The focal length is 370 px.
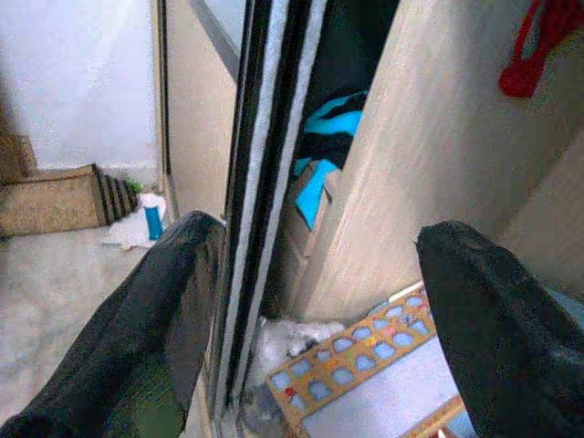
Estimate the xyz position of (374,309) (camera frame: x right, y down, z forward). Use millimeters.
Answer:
(132, 149, 592)

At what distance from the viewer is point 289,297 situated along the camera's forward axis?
0.567m

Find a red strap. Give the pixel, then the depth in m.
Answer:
[535,50], 0.370 m

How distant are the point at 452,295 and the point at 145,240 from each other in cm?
110.2

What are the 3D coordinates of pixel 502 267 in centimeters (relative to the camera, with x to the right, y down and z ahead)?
(4.1, 1.0, 7.1)

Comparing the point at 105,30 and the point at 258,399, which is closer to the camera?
the point at 258,399

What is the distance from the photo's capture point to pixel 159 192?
4.112 ft

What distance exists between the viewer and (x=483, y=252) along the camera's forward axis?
3.01 inches

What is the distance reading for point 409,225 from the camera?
503 millimetres

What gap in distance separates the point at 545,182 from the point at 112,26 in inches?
40.97

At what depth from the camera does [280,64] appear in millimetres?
285

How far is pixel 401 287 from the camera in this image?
605 millimetres

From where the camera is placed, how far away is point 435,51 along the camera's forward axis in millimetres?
340

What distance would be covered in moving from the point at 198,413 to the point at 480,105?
71.0 cm

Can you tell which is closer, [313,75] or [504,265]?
[504,265]

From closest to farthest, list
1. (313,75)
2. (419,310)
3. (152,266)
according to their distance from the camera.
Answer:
(152,266) < (313,75) < (419,310)

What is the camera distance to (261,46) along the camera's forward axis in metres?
0.271

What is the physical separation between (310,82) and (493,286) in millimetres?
272
